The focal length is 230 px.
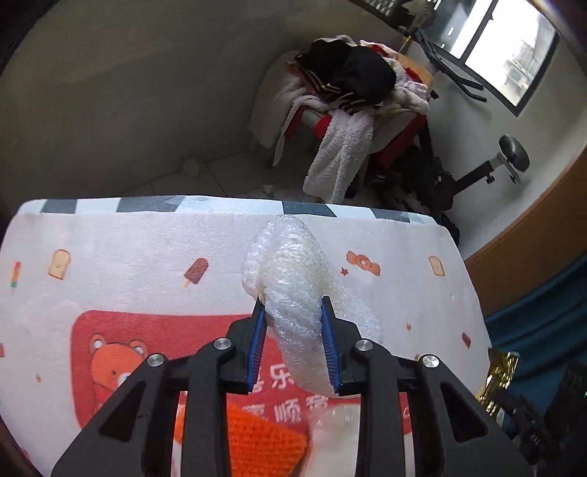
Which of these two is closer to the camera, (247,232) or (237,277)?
(237,277)

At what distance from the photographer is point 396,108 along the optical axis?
0.620 metres

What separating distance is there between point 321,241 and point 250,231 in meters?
0.105

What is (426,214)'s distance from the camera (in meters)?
1.193

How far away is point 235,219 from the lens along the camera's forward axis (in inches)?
12.42

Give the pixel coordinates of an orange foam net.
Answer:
[264, 436]

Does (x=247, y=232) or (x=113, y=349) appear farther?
(x=247, y=232)

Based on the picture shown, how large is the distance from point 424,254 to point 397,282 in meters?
0.119

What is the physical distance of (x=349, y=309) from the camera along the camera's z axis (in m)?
0.151

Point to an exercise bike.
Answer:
(488, 168)

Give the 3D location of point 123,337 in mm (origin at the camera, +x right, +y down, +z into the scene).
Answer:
(-189, 105, 184)

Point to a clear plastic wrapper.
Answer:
(334, 436)

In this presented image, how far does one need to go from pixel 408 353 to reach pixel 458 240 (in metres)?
1.296

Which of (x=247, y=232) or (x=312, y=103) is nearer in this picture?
(x=247, y=232)

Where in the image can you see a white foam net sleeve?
[293, 290]

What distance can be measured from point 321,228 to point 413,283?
0.185m

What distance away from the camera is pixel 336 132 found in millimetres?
681

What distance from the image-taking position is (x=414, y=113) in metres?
0.682

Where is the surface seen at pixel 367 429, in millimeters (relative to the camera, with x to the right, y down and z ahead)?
(19, 47, 41)

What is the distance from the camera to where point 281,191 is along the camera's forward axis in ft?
3.529

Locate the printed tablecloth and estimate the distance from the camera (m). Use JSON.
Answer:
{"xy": [128, 257], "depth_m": 0.234}

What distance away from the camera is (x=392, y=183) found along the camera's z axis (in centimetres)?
124.3
